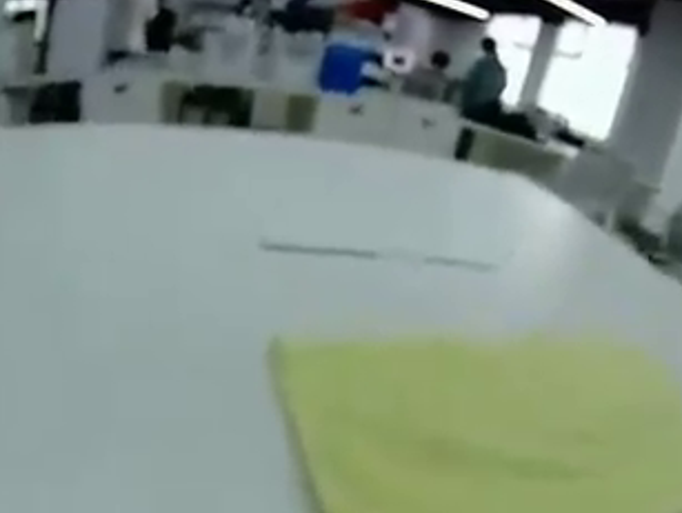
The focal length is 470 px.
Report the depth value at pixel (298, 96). 2477 mm.
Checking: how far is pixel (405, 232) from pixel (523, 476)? 384 mm.
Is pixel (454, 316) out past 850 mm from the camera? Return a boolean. False
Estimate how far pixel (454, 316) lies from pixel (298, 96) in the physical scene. 2282 mm.
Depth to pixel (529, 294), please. 503 mm.
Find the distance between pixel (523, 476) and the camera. 248 mm.
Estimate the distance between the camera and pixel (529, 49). 5399 mm.
